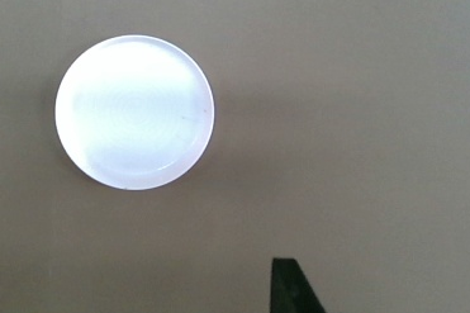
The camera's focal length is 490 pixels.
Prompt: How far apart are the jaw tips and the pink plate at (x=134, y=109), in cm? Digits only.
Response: 42.6

